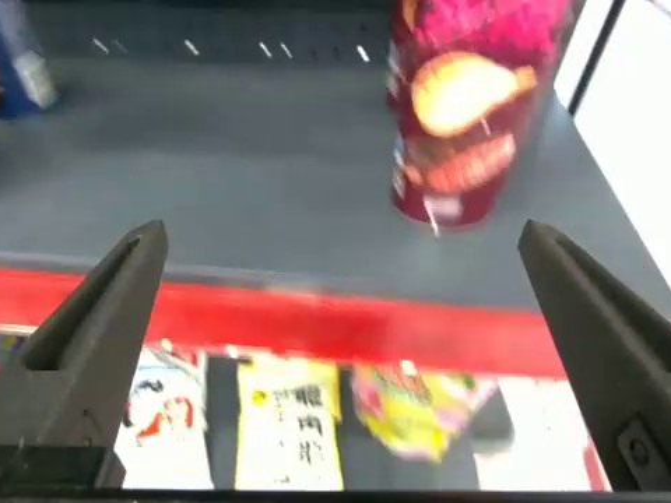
does the spot at (376, 294) sit closer to the lens than the spot at (94, 46) does
(yes/no)
Yes

does the spot at (496, 21) sit closer to the lens than the spot at (95, 350) does
(yes/no)
No

does the spot at (359, 355) sit closer to the lens than the spot at (666, 419) does
(yes/no)
No

Distance of the spot at (241, 282) from the lens in millimeters?
237mm

What is the direct line distance between the spot at (496, 21) and the spot at (376, 294) in millimeters?
135mm

Report the point-to-point distance between the spot at (95, 350) and the spot at (241, 282). Report lengths in millimeters.
158mm

Q: distance between the spot at (666, 419) and the spot at (94, 46) in millimeters?
484mm

